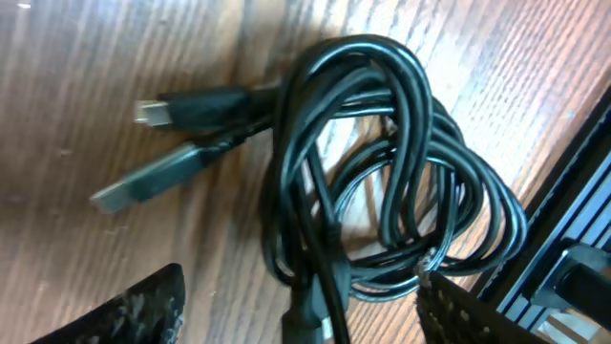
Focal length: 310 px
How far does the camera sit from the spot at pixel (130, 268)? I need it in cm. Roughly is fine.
13 centimetres
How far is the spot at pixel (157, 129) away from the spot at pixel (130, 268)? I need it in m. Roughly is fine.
0.06 metres
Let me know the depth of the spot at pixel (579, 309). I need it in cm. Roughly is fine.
18 centimetres
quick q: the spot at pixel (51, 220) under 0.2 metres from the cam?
yes
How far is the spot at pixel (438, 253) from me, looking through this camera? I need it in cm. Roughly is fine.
15 centimetres
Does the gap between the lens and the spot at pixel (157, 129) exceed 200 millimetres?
no
